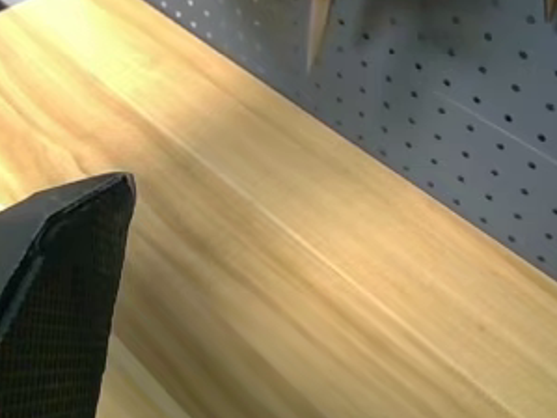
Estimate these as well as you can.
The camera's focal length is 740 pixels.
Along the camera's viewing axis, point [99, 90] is 0.65 m out.
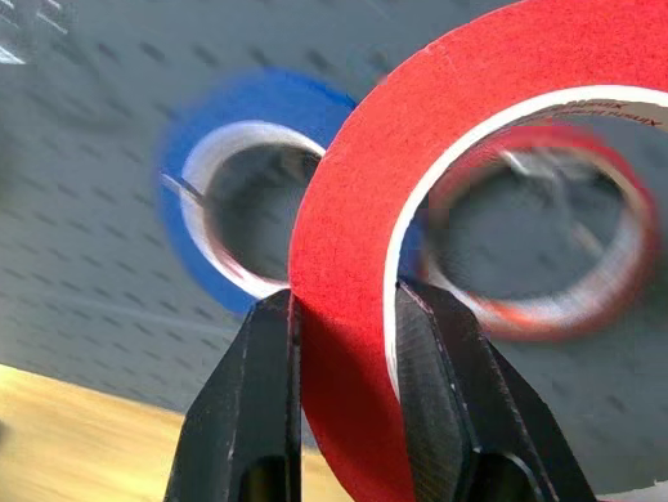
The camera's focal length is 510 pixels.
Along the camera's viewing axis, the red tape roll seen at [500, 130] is 0.09 m out.
